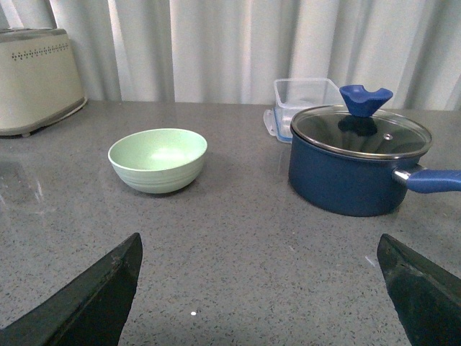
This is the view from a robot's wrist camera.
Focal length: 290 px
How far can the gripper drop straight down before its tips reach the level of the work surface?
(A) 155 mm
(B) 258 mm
(A) 155 mm

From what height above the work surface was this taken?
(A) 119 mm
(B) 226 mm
(B) 226 mm

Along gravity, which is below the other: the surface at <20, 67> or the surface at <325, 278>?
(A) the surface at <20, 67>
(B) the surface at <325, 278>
(B) the surface at <325, 278>

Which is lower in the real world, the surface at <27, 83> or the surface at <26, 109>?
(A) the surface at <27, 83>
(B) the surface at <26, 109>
(B) the surface at <26, 109>

